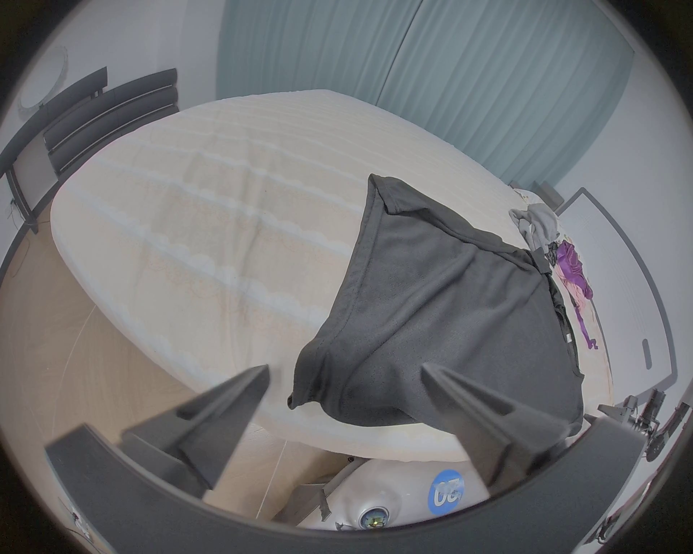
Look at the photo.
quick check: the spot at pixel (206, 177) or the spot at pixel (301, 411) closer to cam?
the spot at pixel (301, 411)
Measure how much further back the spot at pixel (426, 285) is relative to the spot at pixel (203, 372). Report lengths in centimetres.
8.4 centimetres
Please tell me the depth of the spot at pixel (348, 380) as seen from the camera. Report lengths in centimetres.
12.3 centimetres
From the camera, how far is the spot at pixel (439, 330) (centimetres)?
16.5 centimetres
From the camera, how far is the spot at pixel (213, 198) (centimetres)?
17.5 centimetres
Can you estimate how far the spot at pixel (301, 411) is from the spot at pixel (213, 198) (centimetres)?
22.6 centimetres
